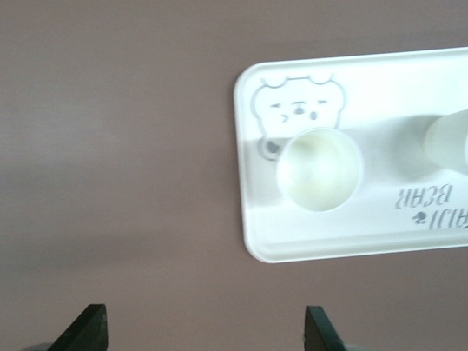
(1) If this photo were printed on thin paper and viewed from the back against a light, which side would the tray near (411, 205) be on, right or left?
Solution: left
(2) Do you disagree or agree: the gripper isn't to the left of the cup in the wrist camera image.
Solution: disagree
